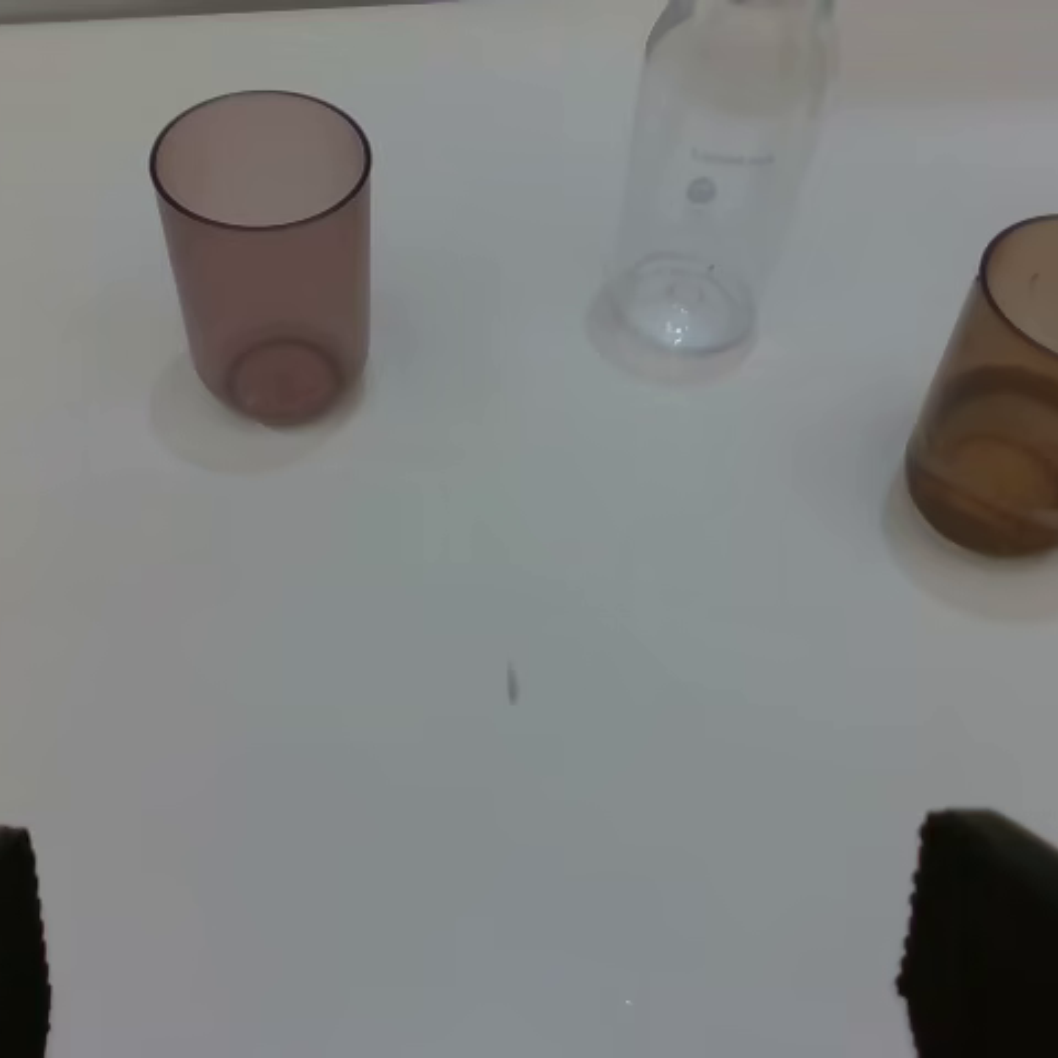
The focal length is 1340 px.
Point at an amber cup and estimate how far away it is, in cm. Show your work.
Position in the image: (1028, 386)
Edges: (1016, 223), (1016, 556)
Apparent span = 556 - 223 = 333 px
True span ≈ 10.2 cm
Distance = focal length * true span / apparent span = 1340 * 10.2 / 333 = 41.0 cm
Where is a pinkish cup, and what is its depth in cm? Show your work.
Position in the image: (265, 256)
Edges: (260, 91), (260, 424)
Apparent span = 424 - 91 = 333 px
True span ≈ 10.9 cm
Distance = focal length * true span / apparent span = 1340 * 10.9 / 333 = 43.9 cm
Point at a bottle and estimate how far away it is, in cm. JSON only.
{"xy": [710, 199], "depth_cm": 44.4}
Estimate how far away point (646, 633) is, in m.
0.409
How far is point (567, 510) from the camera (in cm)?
44.1
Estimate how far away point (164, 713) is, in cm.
39.0
